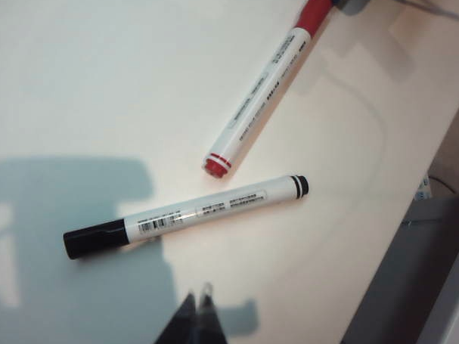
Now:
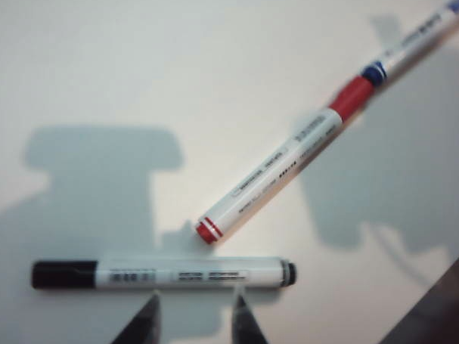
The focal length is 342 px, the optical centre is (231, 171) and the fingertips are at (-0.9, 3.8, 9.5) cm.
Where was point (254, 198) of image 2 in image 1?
[250, 124]
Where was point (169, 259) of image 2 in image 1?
[188, 199]
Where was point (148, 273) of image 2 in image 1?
[174, 216]
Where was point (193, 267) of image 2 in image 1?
[214, 199]
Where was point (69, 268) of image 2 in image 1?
[99, 230]
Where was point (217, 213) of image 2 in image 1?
[221, 146]
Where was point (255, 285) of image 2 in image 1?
[275, 201]
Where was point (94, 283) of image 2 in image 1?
[126, 237]
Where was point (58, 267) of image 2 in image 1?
[88, 230]
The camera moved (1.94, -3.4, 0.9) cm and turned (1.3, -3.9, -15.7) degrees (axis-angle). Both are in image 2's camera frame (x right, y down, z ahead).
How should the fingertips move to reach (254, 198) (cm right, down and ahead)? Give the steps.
Same point in image 1: (250, 124)
Lens distortion: small
Corrected for the turn = (250, 124) rotated by (-1.3, 3.9, 15.7) degrees = (284, 142)
Parallax in y = 142 − 198 = -56 px
Pixels from centre = 142 − 171 = -29 px
Depth = (focal length × move down − pixels from centre × move ahead) / parallax = (342 × (-3.4) − (-29) × 0.9) / (-56) = (-1162.8 − (-26.1)) / (-56) = -1136.7 / (-56) = 20.3 cm
Right of the camera = (x − centre x) × depth / focal length = (254 − 231) × 20.3 / 342 = 1.4 cm
Down from the camera = (y − centre y) × depth / focal length = (198 − 171) × 20.3 / 342 = 1.6 cm
Offset = (right, down, depth) − fingertips = (1.4, 1.6, 20.3) − (-0.9, 3.8, 9.5) = (2.3, -2.2, 10.8) cm
Would closing now pinch that exact spot? no
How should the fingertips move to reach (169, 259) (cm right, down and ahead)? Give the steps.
Same point in image 1: (188, 199)
Lens distortion: small
Corrected for the turn = (188, 199) rotated by (-1.3, 3.9, 15.7) degrees = (204, 197)
Parallax in y = 197 − 259 = -62 px
Pixels from centre = 197 − 171 = 26 px
Depth = (focal length × move down − pixels from centre × move ahead) / parallax = (342 × (-3.4) − 26 × 0.9) / (-62) = (-1162.8 − 23.4) / (-62) = -1186.2 / (-62) = 19.1 cm
Right of the camera = (x − centre x) × depth / focal length = (169 − 231) × 19.1 / 342 = -3.5 cm
Down from the camera = (y − centre y) × depth / focal length = (259 − 171) × 19.1 / 342 = 4.9 cm
Offset = (right, down, depth) − fingertips = (-3.5, 4.9, 19.1) − (-0.9, 3.8, 9.5) = (-2.6, 1.1, 9.6) cm
Would closing now pinch that exact spot? no
